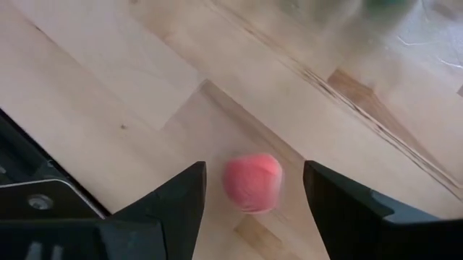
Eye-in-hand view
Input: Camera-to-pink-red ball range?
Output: Around 10.6 cm.
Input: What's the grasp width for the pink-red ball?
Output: Around 2.8 cm.
